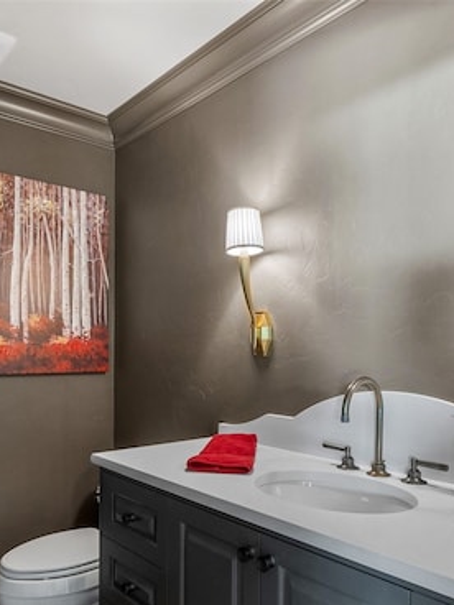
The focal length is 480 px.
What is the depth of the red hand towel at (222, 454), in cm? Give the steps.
Edge pixels: (187, 459), (254, 462)
Real size ≈ 20.0 cm
Size in pixels = √((254 − 187)² + (462 − 459)²) = 67 px
Distance from the camera = focal length × real size / size in pixels = 480 × 20.0 / 67 = 143.3 cm
